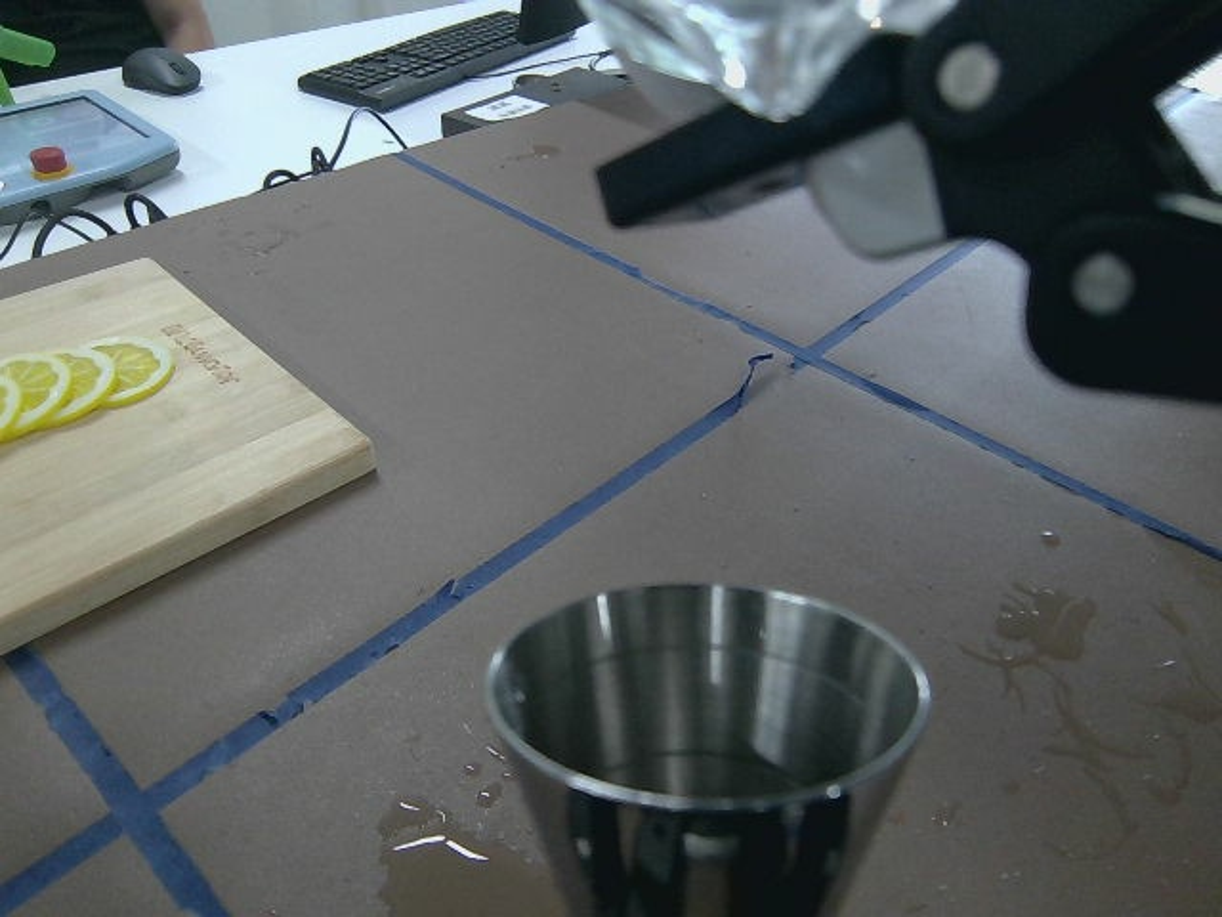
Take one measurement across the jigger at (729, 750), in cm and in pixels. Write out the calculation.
Actual span ≈ 6.5 cm
Edges: (508, 750), (911, 750)
Span in pixels = 911 − 508 = 403 px
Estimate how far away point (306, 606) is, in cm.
35.5
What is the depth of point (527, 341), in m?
0.51
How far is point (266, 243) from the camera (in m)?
0.59
